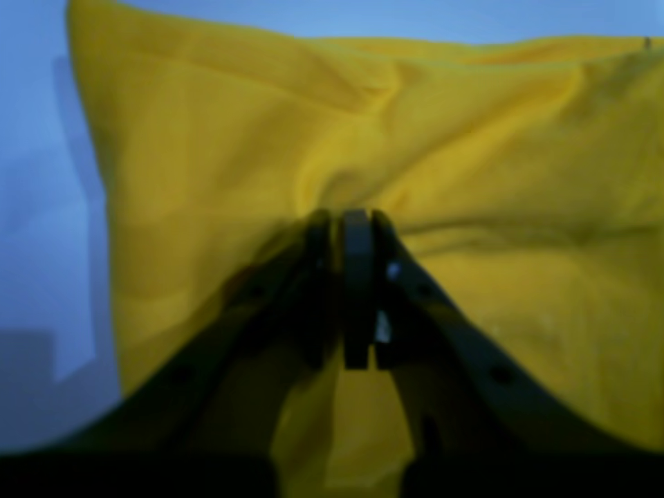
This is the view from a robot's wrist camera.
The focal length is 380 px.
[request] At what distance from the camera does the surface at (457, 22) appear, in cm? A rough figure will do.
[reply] Around 15 centimetres.
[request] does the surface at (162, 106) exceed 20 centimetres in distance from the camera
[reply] Nope.
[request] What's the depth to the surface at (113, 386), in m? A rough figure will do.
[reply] Around 0.12 metres.
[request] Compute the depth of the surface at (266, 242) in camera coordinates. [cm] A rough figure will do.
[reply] Around 12 centimetres.
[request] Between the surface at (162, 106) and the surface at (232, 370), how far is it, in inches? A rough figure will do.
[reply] Around 3 inches.
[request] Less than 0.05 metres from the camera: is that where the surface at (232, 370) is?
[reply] Nope.
